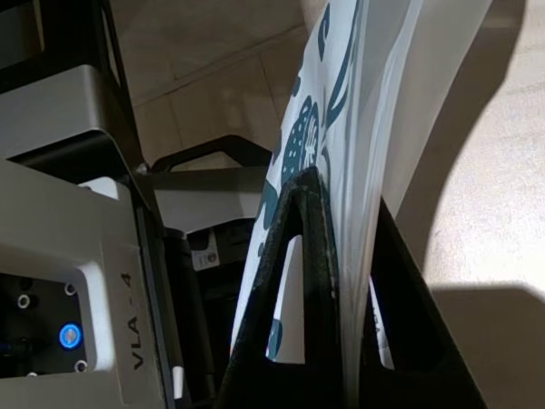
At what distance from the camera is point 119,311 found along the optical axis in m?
0.350

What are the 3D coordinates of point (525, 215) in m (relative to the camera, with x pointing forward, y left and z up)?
(0.219, -0.095, -0.004)

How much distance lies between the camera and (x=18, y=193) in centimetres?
29.0

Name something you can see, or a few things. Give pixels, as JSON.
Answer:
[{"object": "bag film", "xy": [366, 150]}]

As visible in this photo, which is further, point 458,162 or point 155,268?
point 155,268

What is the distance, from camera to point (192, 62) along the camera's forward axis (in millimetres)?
1192

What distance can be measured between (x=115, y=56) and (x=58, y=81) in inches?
2.33

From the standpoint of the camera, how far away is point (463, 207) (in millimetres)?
227

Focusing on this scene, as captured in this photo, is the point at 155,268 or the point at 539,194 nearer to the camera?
the point at 539,194

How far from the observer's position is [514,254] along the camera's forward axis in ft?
0.714

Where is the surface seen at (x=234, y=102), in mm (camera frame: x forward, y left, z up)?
(1139, 72, 199)

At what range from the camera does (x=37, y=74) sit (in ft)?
1.400

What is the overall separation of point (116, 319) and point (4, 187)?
0.349 feet

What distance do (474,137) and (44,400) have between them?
0.218 m

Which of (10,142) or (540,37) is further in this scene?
(10,142)

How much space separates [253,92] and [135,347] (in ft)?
2.729

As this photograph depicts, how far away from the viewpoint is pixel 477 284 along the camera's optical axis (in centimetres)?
22.0

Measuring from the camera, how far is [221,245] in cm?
82.9
